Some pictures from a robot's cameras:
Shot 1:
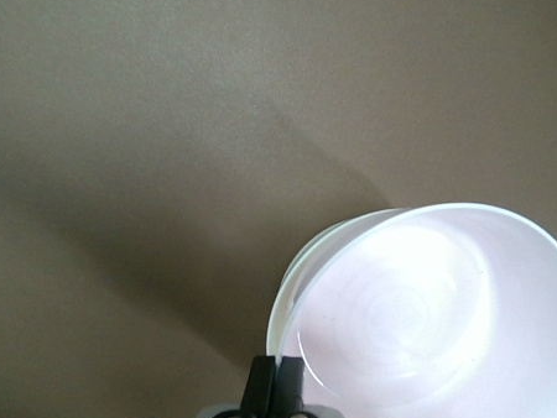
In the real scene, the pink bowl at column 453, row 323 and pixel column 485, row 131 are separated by five inches, point to point.
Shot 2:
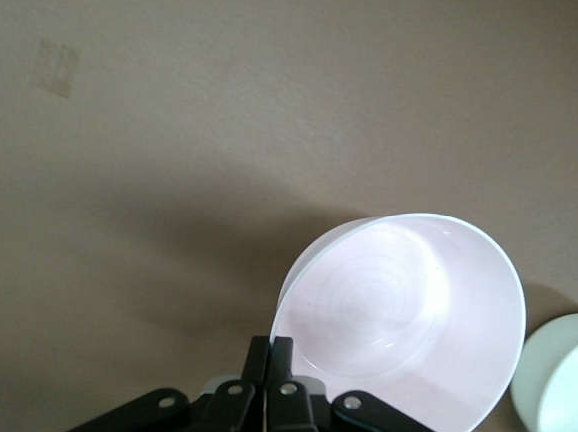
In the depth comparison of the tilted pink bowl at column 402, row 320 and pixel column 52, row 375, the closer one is the tilted pink bowl at column 402, row 320.
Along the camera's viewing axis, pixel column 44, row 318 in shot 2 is ten inches out.
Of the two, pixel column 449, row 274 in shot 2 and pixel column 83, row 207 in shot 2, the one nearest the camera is pixel column 449, row 274 in shot 2.
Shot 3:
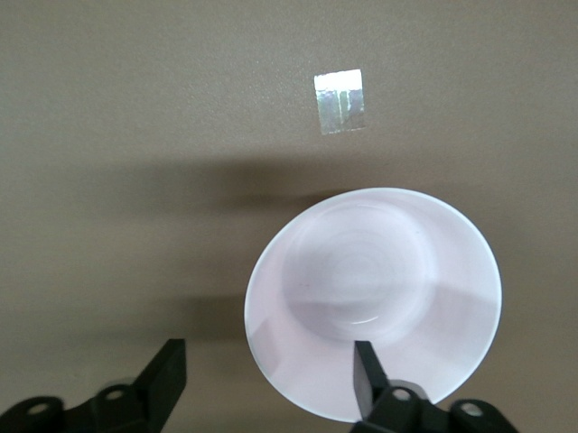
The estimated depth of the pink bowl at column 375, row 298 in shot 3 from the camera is eight inches.
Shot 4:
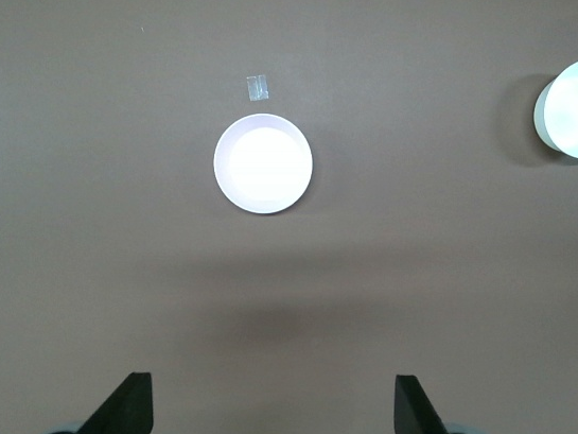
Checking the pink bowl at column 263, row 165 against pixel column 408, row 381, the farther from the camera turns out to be the pink bowl at column 263, row 165.
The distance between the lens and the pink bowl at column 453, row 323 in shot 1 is seven inches.
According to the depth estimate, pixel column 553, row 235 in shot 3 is eight inches from the camera.
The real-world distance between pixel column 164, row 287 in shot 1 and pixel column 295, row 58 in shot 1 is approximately five inches.
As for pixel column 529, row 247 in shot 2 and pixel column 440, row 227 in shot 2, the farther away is pixel column 529, row 247 in shot 2.
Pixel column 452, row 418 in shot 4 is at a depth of twenty-three inches.
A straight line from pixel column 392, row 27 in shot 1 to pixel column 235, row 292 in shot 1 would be six inches long.
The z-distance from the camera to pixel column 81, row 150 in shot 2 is nine inches.
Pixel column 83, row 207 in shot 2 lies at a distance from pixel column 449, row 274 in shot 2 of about eight inches.
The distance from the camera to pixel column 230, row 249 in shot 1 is ten inches.
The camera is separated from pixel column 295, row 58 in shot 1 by nine inches.
